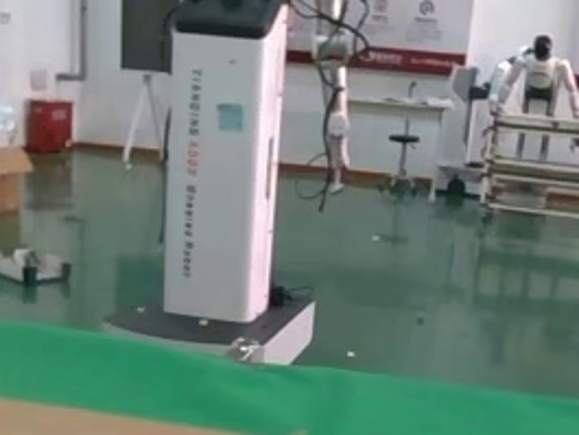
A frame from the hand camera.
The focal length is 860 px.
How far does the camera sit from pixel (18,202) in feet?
19.1
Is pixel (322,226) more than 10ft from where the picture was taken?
Yes.
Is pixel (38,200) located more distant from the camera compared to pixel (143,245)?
Yes.
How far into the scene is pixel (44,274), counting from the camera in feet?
13.4
